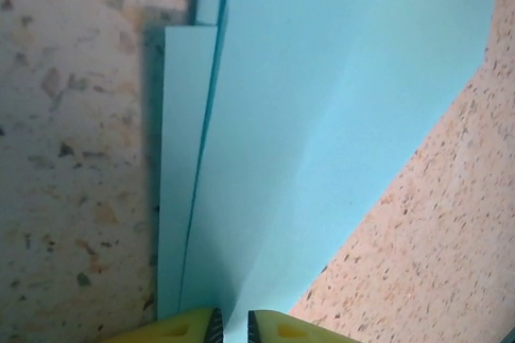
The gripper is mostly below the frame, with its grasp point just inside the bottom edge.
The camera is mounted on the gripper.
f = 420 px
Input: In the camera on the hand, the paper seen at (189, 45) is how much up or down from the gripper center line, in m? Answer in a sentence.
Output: To bring the jaws onto the paper seen at (189, 45) vertically in the wrist view, the gripper should travel 0.062 m up.
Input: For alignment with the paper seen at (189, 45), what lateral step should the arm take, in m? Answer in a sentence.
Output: In the left-right direction, the paper seen at (189, 45) is displaced from the claw by 0.007 m left.
